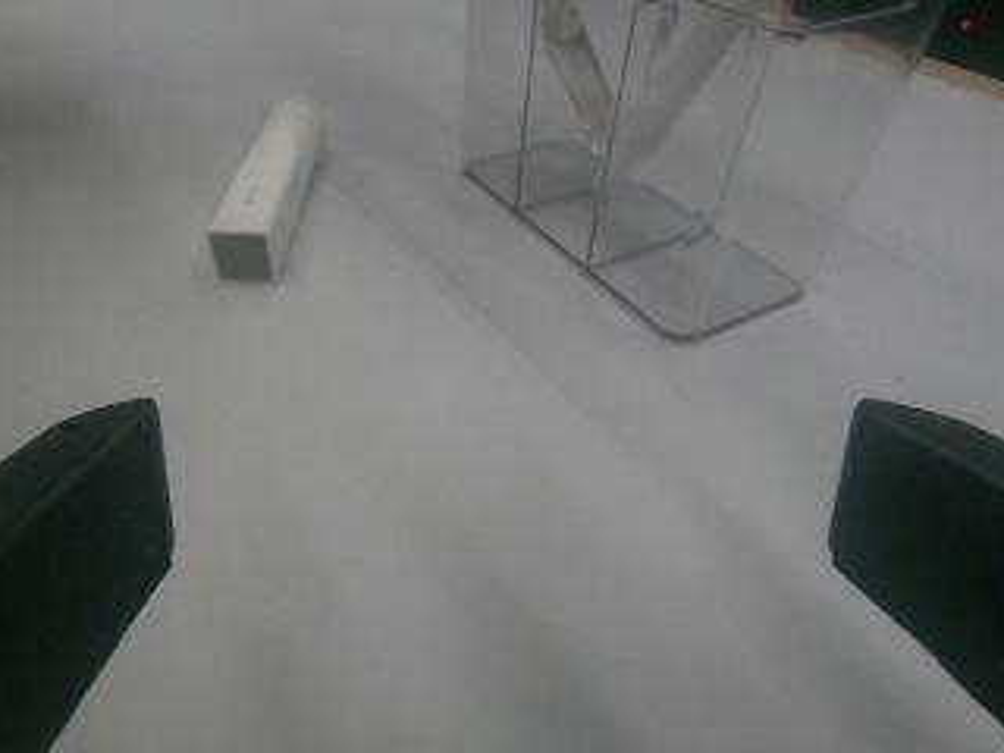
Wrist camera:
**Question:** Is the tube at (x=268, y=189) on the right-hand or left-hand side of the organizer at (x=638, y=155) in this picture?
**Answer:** left

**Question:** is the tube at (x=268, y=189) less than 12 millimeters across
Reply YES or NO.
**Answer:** NO

